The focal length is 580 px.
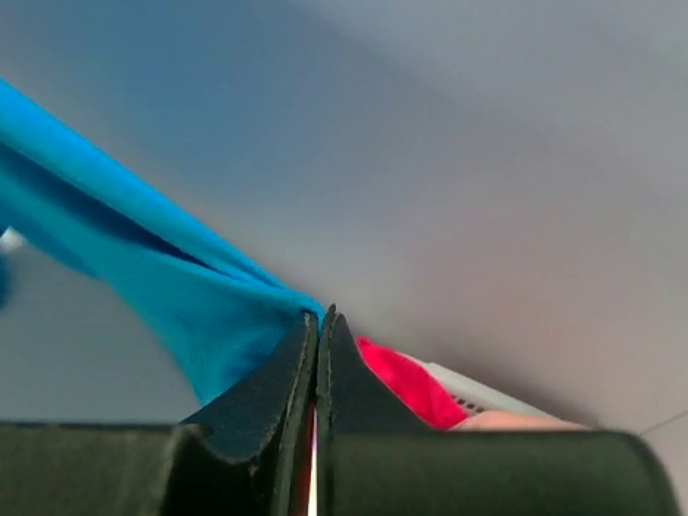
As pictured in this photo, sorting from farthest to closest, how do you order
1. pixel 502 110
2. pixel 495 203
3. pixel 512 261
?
pixel 512 261, pixel 495 203, pixel 502 110

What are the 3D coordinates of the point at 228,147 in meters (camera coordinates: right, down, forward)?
(-0.103, -0.098, 0.511)

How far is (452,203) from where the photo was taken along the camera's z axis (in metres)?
0.442

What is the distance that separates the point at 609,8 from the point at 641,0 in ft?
0.051

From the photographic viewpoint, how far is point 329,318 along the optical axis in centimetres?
13.7

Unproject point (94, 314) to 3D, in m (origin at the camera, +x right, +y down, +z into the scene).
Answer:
(-0.255, 0.058, 0.586)

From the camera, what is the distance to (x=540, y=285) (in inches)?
18.04

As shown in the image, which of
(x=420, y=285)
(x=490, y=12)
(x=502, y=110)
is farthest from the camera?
(x=420, y=285)

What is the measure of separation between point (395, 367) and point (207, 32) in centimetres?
31.7

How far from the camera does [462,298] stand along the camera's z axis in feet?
1.682

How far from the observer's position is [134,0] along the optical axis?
437 millimetres

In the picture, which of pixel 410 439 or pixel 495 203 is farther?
pixel 495 203

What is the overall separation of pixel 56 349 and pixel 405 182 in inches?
14.85

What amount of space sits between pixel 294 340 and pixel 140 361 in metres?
0.503

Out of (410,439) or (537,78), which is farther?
(537,78)

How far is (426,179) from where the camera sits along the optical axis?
1.436 feet

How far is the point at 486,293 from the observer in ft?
1.620

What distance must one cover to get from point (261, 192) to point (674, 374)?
38.4 cm

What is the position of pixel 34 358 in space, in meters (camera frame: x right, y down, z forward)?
(-0.298, 0.097, 0.549)

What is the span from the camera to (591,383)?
51.0 cm

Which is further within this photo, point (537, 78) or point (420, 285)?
point (420, 285)

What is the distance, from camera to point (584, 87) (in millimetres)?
337

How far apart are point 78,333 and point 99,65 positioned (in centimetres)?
26.0
